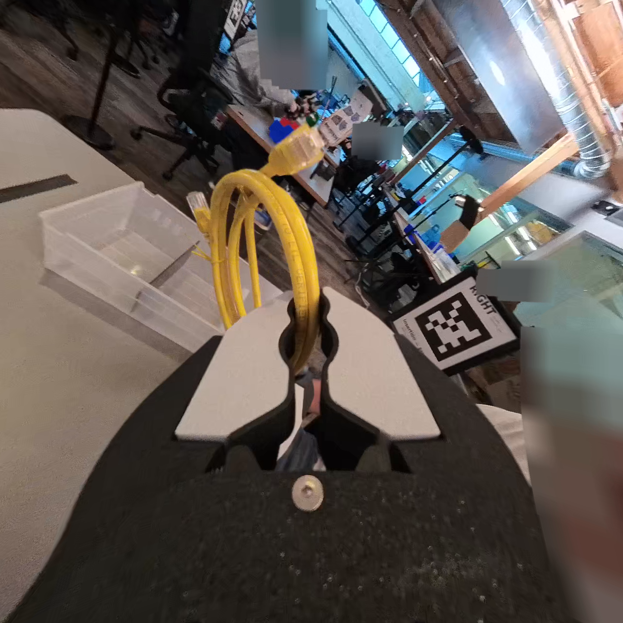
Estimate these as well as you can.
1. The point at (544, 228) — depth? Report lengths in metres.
approx. 4.577 metres
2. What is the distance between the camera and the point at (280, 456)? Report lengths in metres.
approx. 0.555 metres
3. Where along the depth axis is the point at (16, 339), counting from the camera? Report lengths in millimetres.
approx. 332 millimetres
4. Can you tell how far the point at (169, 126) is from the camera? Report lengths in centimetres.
approx. 236.5 centimetres
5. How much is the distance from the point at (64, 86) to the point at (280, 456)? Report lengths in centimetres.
approx. 263.0 centimetres
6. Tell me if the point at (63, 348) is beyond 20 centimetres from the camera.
yes
